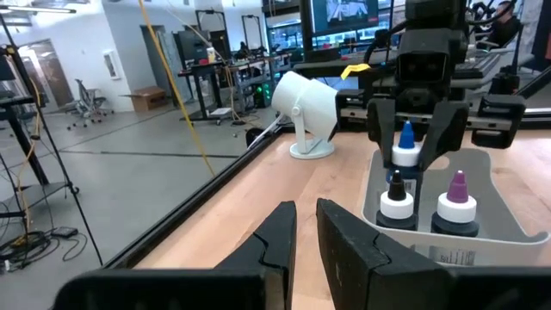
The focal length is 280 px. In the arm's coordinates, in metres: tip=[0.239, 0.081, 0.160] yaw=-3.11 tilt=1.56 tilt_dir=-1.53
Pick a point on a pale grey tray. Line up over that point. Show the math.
Pale grey tray: at (502, 246)
Where the gripper would land: below the image
Gap right in the image ≈ 0.152 m
Gap up in the image ≈ 0.082 m
Image right, in the arm's axes = (cos(yaw), sin(yaw)) = (cos(-3.11), sin(-3.11)) = (-1.000, -0.032)
Image up, in the arm's axes = (-sin(yaw), cos(yaw)) = (0.032, -1.000)
Move = gap right × image right + gap up × image up = 0.152 × (-1.000, -0.032) + 0.082 × (0.032, -1.000) = (-0.149, -0.087) m
Target = tip + move = (0.239, 0.081) + (-0.149, -0.087) = (0.090, -0.006) m
Length of the move = √((-0.149)² + (-0.087)²) = 0.173 m
Lined up before the move (within 0.02 m)? 0.173 ≥ 0.02, so no
